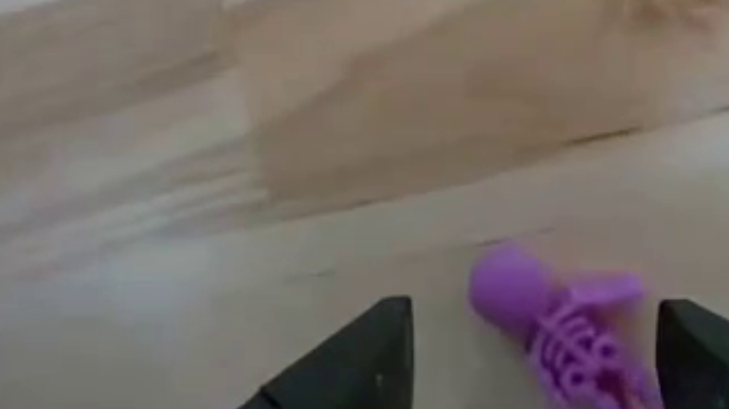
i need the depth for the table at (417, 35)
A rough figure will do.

The table at (417, 35) lies at roughly 115 mm from the camera.

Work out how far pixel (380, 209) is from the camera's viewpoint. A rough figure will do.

The estimated depth of pixel (380, 209) from the camera is 121 mm.

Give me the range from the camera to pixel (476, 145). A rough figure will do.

The photo places pixel (476, 145) at a depth of 116 mm.

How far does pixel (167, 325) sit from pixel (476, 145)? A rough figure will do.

Straight-line distance, pixel (476, 145) to pixel (167, 325): 62 mm.

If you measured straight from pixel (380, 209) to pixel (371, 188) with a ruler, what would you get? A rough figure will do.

Measured in 3D, the distance from pixel (380, 209) to pixel (371, 188) is 4 mm.

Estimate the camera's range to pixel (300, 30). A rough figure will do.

The camera is separated from pixel (300, 30) by 119 mm.

